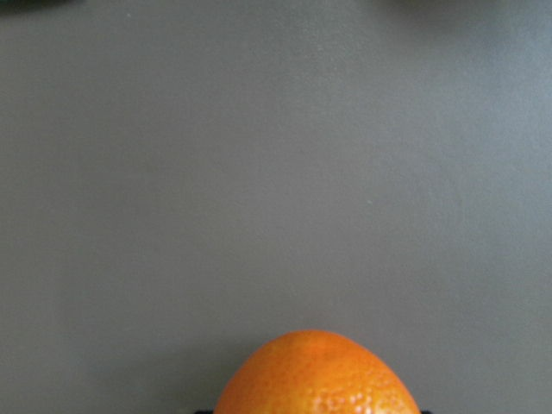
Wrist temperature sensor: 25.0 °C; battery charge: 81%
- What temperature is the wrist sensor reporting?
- The wrist sensor is reporting 25.0 °C.
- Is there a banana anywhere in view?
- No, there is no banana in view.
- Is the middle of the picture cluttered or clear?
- The middle is clear, with nothing lying there.
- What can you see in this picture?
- An orange, a grey surface, dark shapes at the top edge
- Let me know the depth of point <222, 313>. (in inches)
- Approximately 6.6 in.
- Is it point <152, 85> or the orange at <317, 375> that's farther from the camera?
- Point <152, 85>.
